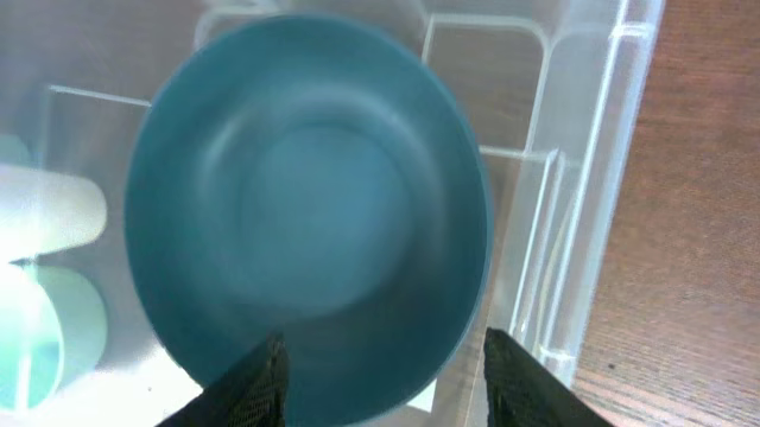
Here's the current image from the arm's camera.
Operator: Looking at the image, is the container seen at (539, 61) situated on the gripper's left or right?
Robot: Right.
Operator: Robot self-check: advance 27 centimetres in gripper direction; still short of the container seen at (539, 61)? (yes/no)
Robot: No.
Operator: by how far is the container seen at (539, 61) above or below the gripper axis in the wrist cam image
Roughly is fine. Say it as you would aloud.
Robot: Up six centimetres.
